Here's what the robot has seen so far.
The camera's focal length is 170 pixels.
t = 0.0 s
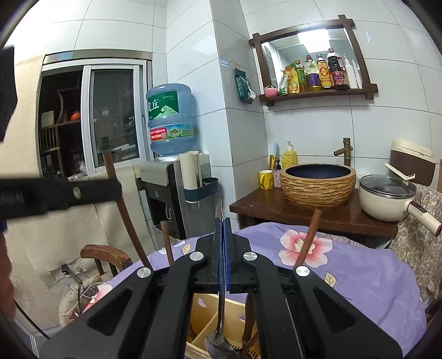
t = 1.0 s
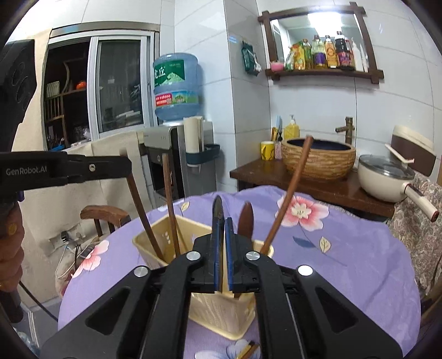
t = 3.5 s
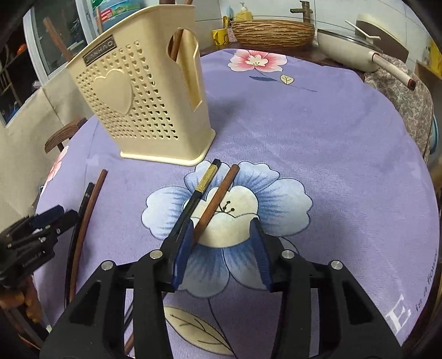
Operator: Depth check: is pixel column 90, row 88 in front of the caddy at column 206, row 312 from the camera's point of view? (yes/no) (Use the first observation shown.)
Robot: no
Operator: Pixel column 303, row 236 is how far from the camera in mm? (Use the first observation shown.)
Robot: 429 millimeters
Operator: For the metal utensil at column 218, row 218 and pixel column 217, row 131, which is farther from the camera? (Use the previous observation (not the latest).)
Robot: pixel column 217, row 131
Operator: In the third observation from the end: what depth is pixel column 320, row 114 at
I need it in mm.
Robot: 840 millimeters
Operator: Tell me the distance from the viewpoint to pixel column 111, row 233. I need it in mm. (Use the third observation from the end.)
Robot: 831 millimeters
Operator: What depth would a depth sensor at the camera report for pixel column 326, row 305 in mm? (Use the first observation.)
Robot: 46 millimeters
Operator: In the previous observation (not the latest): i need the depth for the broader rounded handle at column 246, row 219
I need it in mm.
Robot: 147 millimeters
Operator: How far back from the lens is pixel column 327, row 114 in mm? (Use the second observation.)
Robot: 822 millimeters
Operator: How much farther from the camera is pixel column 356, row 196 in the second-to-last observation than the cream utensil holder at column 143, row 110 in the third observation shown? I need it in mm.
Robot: 350 millimeters
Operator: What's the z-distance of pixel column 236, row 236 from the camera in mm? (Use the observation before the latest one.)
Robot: 100 millimeters
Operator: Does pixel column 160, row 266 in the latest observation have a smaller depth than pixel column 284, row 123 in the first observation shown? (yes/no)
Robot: yes
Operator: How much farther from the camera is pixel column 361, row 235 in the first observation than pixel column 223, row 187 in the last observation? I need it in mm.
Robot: 298 millimeters
